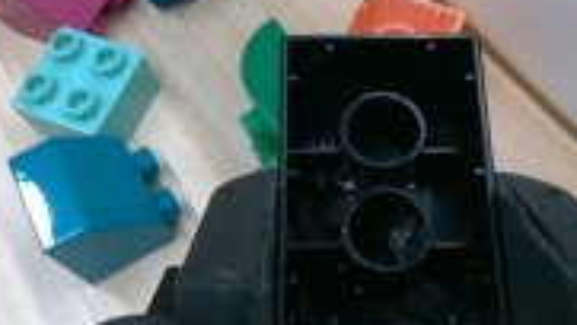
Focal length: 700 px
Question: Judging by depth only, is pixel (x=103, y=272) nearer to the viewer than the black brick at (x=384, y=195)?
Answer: Nope.

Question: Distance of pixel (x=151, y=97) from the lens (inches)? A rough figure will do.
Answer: It's about 9 inches away.

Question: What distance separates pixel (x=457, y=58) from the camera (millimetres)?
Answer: About 122 millimetres.

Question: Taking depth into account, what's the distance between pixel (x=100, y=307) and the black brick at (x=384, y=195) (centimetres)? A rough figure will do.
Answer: approx 13 centimetres

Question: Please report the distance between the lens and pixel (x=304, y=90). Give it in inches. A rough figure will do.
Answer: It's roughly 5 inches from the lens.

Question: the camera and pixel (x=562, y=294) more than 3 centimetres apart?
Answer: Yep.

